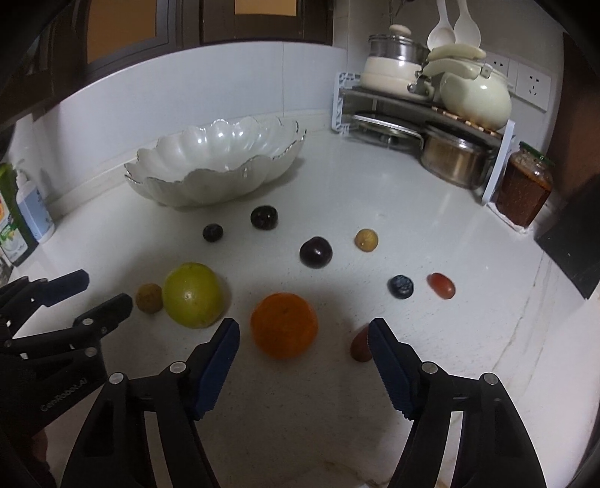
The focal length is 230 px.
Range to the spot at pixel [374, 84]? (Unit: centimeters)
36.6 centimeters
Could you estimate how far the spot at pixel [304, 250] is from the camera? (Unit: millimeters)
204 millimeters
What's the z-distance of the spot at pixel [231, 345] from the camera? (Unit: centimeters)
9.9 centimeters
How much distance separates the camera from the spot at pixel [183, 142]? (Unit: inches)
14.4 inches
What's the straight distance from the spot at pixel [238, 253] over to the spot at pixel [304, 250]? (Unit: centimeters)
6.7 centimeters
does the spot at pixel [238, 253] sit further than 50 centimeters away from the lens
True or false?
false
